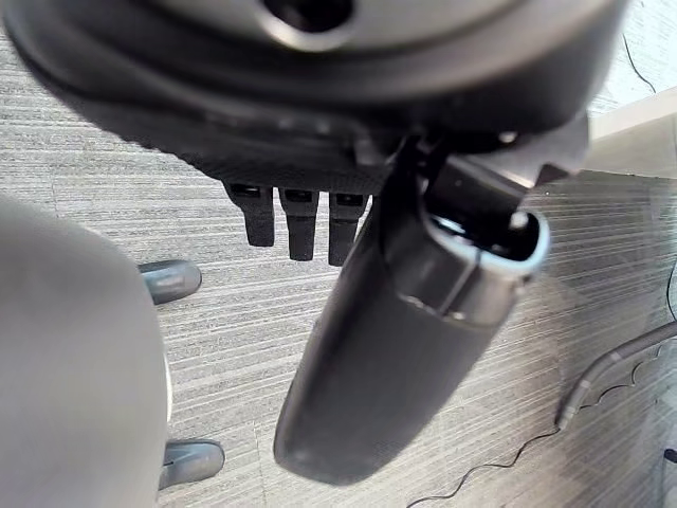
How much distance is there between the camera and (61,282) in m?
0.172

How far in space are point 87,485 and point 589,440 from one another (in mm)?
1431

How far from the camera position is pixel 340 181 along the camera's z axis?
0.080 meters

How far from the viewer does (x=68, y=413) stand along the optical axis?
15.4 cm

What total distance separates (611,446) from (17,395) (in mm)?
1626

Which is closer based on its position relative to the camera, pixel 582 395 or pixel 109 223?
pixel 109 223

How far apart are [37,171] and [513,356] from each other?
3.707 feet

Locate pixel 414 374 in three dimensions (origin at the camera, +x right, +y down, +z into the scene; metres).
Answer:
(0.012, 0.020, 0.060)

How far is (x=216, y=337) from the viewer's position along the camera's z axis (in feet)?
1.926

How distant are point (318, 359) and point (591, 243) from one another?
1.382 meters

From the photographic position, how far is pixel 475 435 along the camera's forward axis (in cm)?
85.9

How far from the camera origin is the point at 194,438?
1.858 feet

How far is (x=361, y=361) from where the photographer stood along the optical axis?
0.062 metres

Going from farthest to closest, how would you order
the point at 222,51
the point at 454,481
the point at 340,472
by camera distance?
the point at 454,481
the point at 340,472
the point at 222,51

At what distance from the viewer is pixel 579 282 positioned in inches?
43.32

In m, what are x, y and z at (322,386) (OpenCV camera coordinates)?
(-0.006, 0.025, 0.067)

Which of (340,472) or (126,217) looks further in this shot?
(126,217)

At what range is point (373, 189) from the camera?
8.1cm

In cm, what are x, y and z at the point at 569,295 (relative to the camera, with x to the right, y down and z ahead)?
(72.7, 10.0, 107.4)

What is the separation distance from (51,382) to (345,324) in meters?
0.169

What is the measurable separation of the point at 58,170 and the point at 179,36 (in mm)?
651

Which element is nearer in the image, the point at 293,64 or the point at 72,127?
the point at 293,64

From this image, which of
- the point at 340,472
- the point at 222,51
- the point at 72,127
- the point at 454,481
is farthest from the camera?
the point at 454,481
